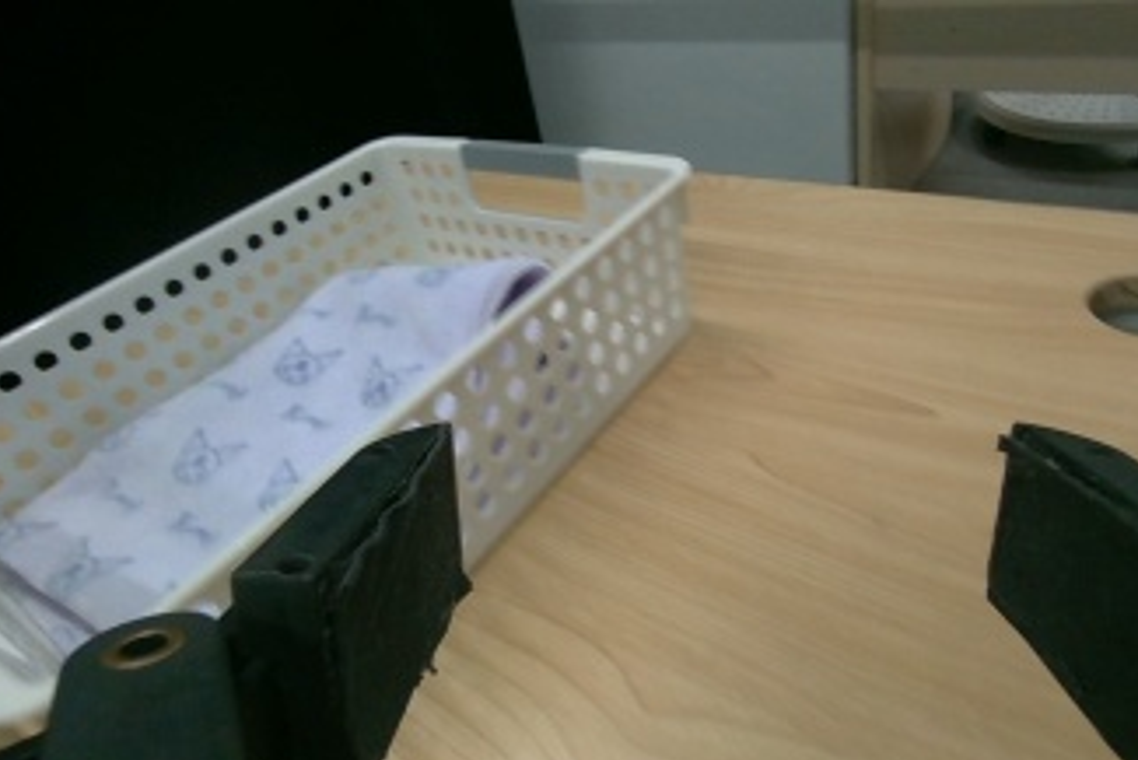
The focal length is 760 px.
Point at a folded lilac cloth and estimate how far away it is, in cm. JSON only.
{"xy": [253, 436], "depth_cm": 31.7}
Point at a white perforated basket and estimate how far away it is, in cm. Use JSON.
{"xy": [621, 264], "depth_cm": 30.0}
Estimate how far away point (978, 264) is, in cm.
37.9
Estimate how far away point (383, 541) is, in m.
0.07
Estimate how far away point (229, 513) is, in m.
0.29
